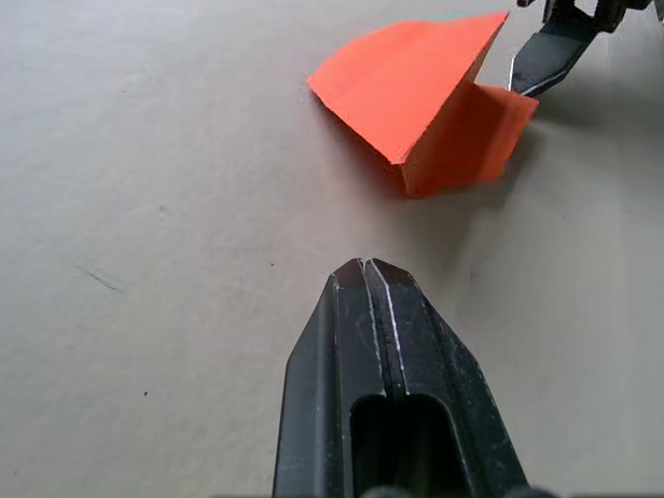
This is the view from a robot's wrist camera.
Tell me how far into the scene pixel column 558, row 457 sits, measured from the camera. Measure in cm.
About 12.3 cm.

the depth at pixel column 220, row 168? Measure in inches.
Looks like 6.2 in.

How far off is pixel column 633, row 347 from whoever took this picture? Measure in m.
Depth: 0.152 m.

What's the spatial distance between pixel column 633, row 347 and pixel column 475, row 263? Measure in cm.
It comes to 6.3 cm.

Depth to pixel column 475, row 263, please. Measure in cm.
It's about 16.0 cm away.

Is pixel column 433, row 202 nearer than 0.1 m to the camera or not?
no

